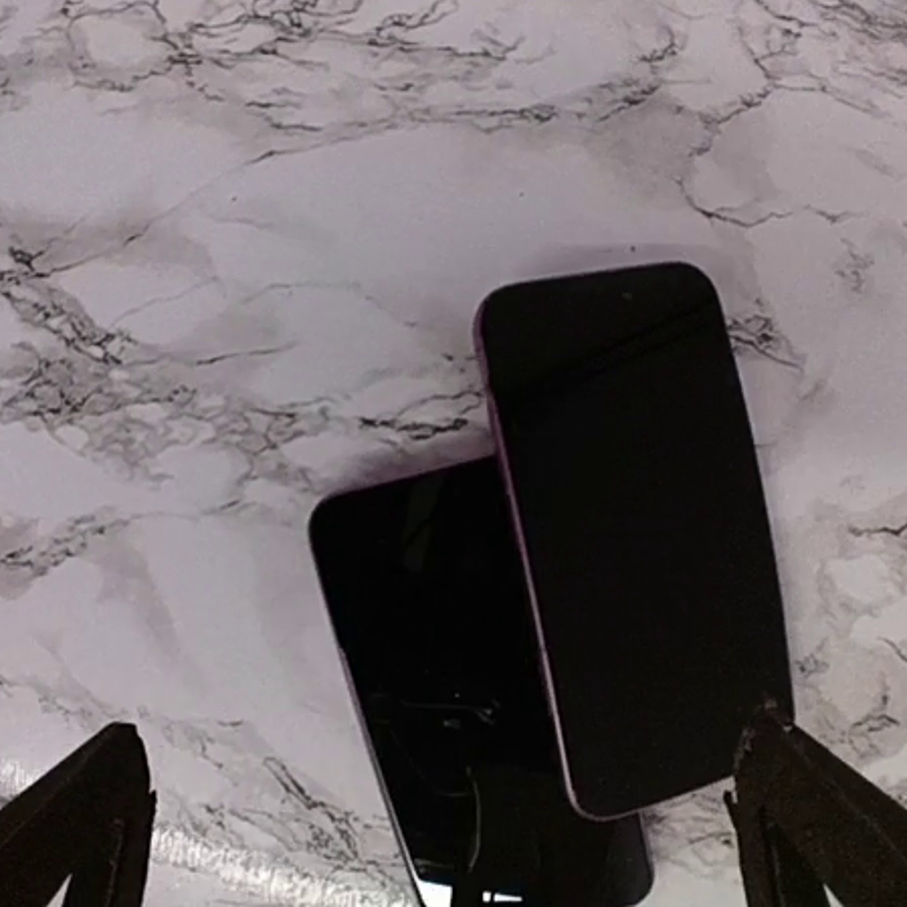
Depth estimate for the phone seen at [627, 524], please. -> 17.3 centimetres
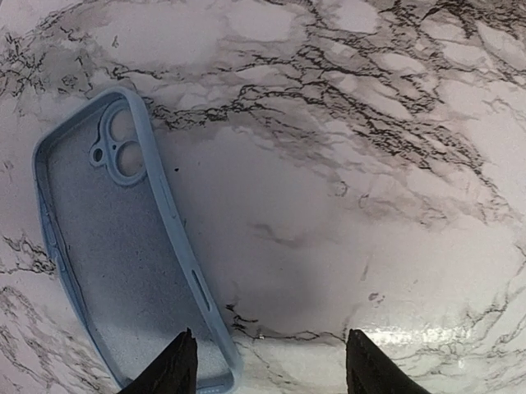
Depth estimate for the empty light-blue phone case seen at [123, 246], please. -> 11.7 centimetres
